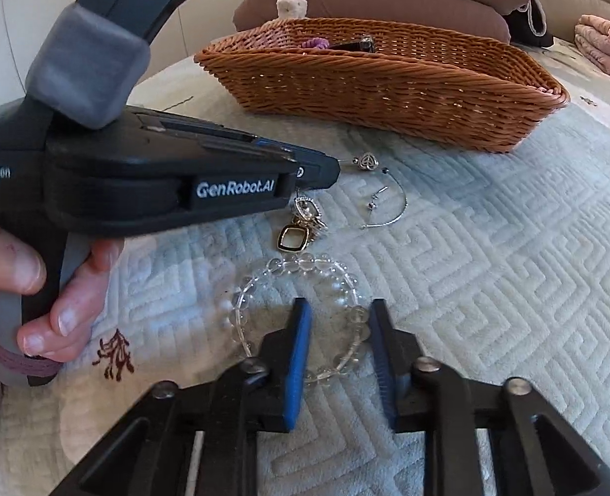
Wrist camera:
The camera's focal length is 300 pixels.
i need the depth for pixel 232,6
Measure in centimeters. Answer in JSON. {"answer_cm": 118.8}
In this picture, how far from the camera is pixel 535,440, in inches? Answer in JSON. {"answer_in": 1.6}
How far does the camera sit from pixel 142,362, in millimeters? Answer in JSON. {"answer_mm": 116}
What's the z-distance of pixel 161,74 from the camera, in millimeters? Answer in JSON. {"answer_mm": 426}
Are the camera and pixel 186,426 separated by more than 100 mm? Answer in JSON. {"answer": false}
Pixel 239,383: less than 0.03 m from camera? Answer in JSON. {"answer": false}
